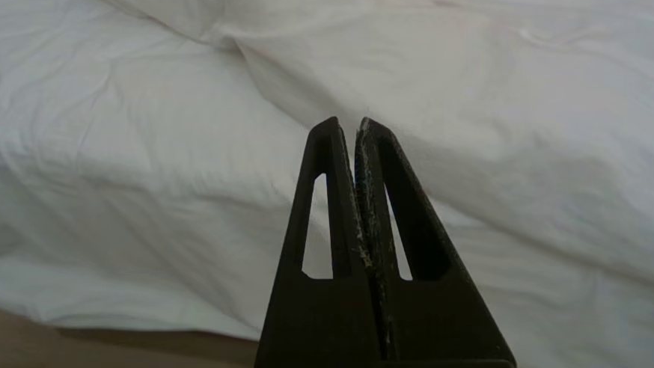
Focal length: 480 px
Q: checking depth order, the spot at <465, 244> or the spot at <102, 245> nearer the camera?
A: The spot at <465, 244> is closest.
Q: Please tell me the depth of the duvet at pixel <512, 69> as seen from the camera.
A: Approximately 457 millimeters.
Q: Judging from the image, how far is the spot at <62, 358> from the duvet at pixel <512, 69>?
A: I get 890 millimeters.
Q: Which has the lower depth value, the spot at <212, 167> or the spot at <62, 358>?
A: Should be the spot at <212, 167>.
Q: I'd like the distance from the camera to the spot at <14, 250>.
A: That's 621 millimeters.
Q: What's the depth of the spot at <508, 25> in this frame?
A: Maybe 502 millimeters.
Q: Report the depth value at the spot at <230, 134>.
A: Its depth is about 492 millimeters.
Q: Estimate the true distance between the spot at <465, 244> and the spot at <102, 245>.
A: Close to 417 millimeters.
